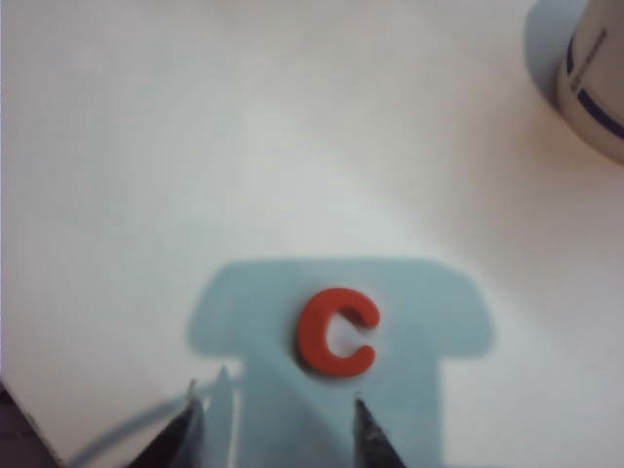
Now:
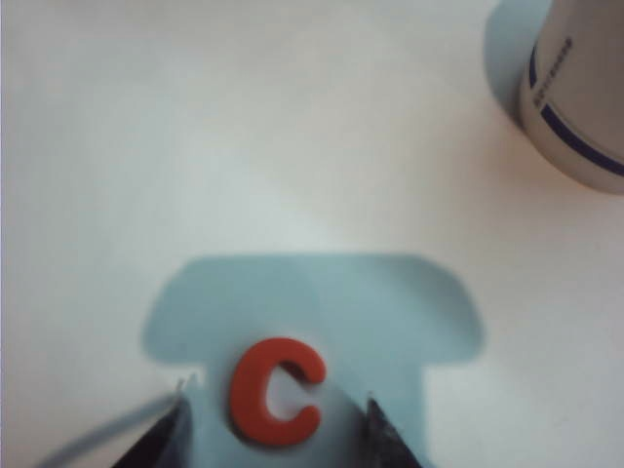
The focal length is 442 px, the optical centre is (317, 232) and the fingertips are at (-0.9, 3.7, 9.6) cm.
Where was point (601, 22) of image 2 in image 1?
out of view
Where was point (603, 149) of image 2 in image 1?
out of view
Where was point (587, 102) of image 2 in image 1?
[619, 86]
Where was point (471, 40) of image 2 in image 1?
[512, 32]
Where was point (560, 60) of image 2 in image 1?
[595, 49]
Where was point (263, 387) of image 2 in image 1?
[325, 329]
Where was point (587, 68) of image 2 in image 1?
[620, 55]
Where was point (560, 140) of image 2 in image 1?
[594, 121]
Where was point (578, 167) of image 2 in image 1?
[610, 145]
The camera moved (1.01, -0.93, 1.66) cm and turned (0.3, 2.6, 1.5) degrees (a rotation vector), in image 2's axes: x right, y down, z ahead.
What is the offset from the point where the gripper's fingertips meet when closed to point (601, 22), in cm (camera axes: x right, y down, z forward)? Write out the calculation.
In image 1: out of view, so can't triangulate
Depth by eye ~ 8.0 cm
Right of the camera = (x - centre x) * depth / focal length = (601 - 317) * 8.0 / 442 = 5.1 cm
Down from the camera = (y - centre y) * depth / focal length = (22 - 232) * 8.0 / 442 = -3.8 cm
From the fingertips = (right, down, depth) - fingertips = (5.1, -3.8, 8.0) - (-0.9, 3.7, 9.6) = (6.0, -7.5, -1.6) cm
Between the fingers? no
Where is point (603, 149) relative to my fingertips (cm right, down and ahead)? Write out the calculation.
In image 1: out of view, so can't triangulate
Depth by eye ~ 10.2 cm
Right of the camera = (x - centre x) * depth / focal length = (603 - 317) * 10.2 / 442 = 6.6 cm
Down from the camera = (y - centre y) * depth / focal length = (149 - 232) * 10.2 / 442 = -1.9 cm
From the fingertips = (right, down, depth) - fingertips = (6.6, -1.9, 10.2) - (-0.9, 3.7, 9.6) = (7.5, -5.6, 0.6) cm
Between the fingers? no
